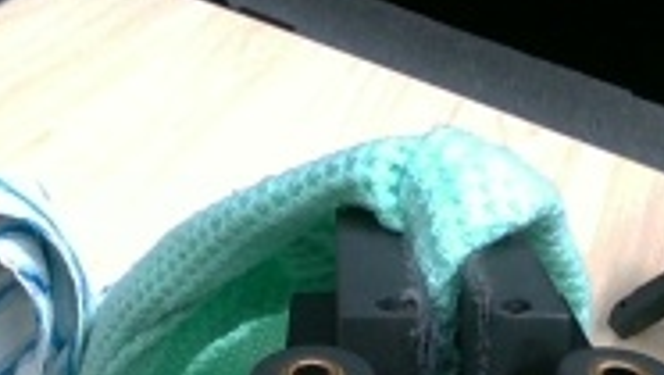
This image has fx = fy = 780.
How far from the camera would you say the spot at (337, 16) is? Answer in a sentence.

Seen from the camera, the spot at (337, 16) lies at a depth of 65.8 in.

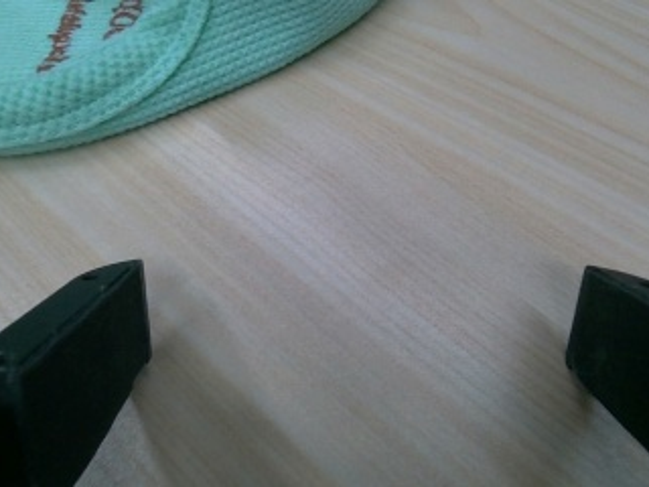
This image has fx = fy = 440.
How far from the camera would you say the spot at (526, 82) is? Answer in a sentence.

Seen from the camera, the spot at (526, 82) lies at a depth of 5.3 in.

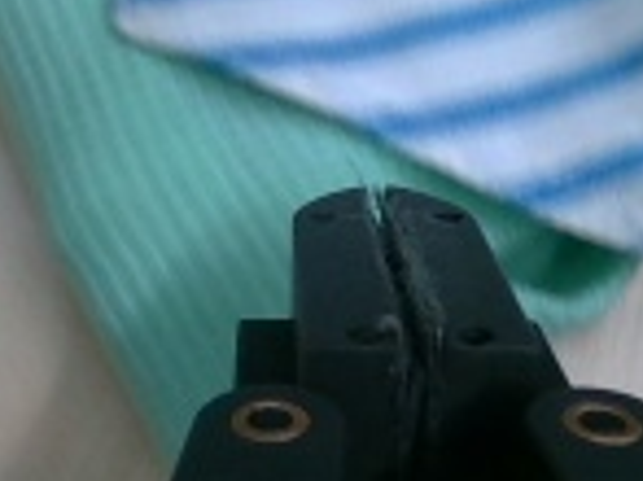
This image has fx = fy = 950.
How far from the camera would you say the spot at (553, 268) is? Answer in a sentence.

Seen from the camera, the spot at (553, 268) lies at a depth of 5.7 in.

